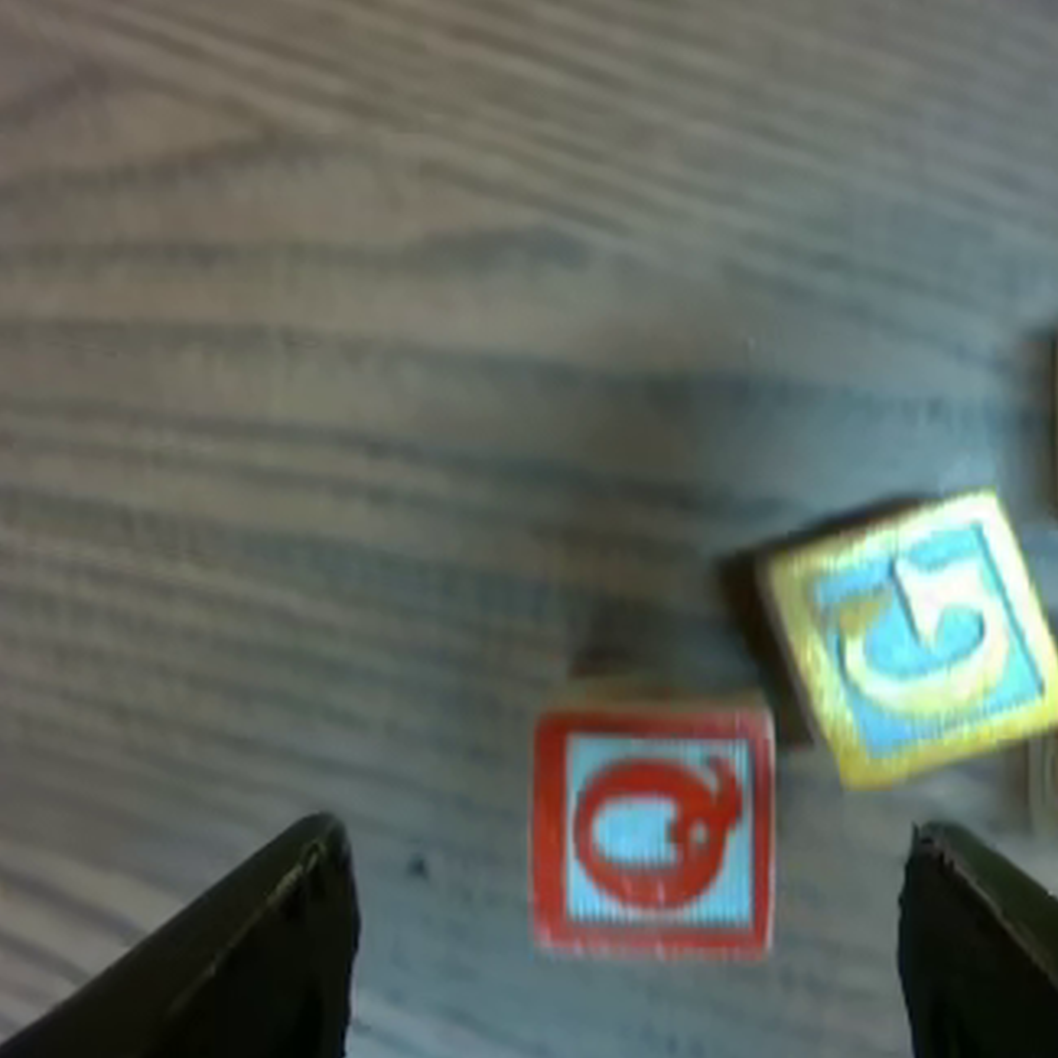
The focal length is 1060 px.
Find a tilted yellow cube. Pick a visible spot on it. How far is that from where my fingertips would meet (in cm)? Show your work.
Where the fingertips would meet: at (619, 875), depth ≈ 9.5 cm
Tilted yellow cube: at (909, 639), depth ≈ 12.7 cm
Forward = object depth - fingertip depth = 12.7 - 9.5 = 3.2 cm
Right of the fingertips ≈ 3.5 cm
Down from the fingertips ≈ -1.7 cm
Total distance = √(forward² + right² + down²) = √(3.2² + 3.5² + (-1.7)²) = 5.0 cm
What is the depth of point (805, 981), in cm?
15.4
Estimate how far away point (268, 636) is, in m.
0.162
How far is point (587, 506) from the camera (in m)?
0.160
